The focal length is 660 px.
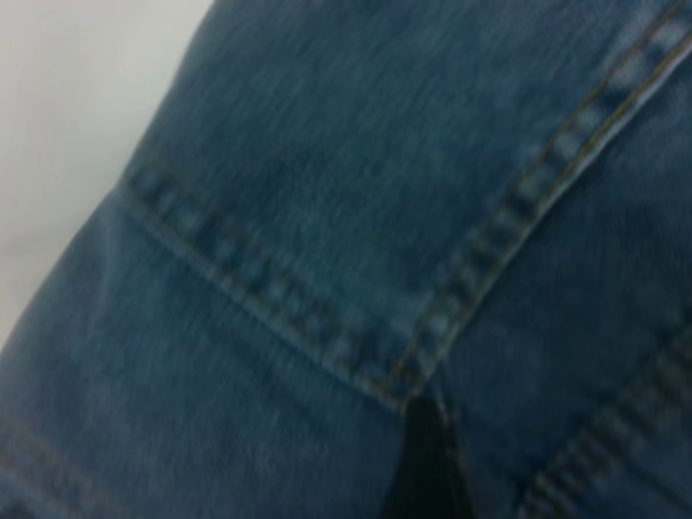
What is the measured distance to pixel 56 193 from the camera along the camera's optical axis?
7.80 inches

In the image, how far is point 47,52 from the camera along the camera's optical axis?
19.9 centimetres

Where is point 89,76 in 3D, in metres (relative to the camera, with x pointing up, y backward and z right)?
(0.056, -0.197, -0.075)

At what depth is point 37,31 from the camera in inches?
7.83

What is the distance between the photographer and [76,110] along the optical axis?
0.198 meters

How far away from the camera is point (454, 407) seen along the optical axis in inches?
5.27

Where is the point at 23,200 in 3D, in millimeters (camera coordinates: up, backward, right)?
(19, -199, -95)

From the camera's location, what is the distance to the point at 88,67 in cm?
19.7

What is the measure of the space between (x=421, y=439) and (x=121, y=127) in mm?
138

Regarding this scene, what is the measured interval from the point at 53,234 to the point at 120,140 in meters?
0.035

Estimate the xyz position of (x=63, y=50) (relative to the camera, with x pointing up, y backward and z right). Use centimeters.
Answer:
(6.4, -19.8, -8.3)

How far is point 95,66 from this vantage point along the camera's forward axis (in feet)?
0.646

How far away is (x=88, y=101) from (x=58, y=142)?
15 millimetres

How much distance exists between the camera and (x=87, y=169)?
197mm

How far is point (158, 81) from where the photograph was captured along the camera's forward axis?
0.195 m

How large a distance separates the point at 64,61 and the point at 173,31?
0.035 metres
